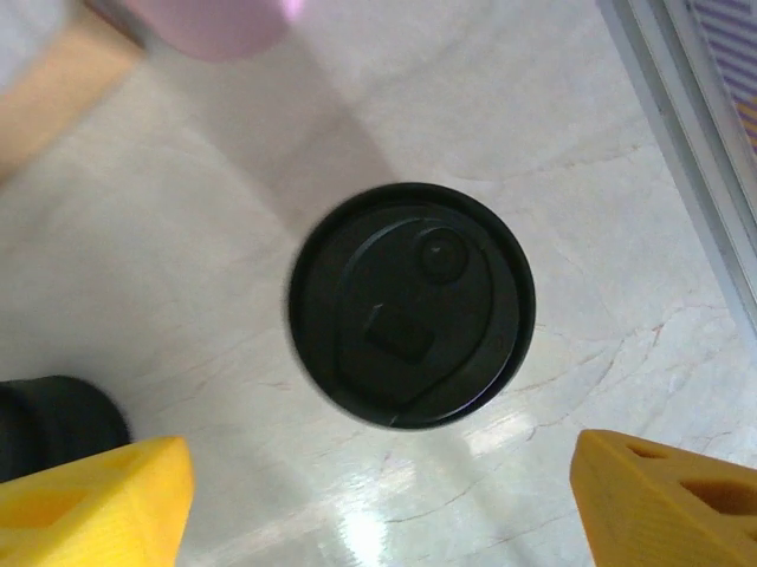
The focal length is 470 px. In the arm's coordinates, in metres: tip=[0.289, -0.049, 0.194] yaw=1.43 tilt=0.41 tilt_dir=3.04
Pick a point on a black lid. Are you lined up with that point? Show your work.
Black lid: at (414, 301)
Going straight down, the gripper lands at: (382, 384)
Gap right in the picture ≈ 0.010 m
Gap up in the picture ≈ 0.027 m
Picture right, in the arm's axes = (cos(yaw), sin(yaw)) = (cos(1.43), sin(1.43)) = (0.140, 0.990)
Picture up, in the arm's axes = (-sin(yaw), cos(yaw)) = (-0.990, 0.140)
Move = gap right · picture right + gap up · picture up = 0.010 · (0.140, 0.990) + 0.027 · (-0.990, 0.140) = (-0.025, 0.014) m
Target = tip + move = (0.289, -0.049) + (-0.025, 0.014) = (0.264, -0.035) m
Distance to move = √((-0.025)² + 0.014²) = 0.029 m
Lined up (within 0.02 m)? 0.029 ≥ 0.02, so no
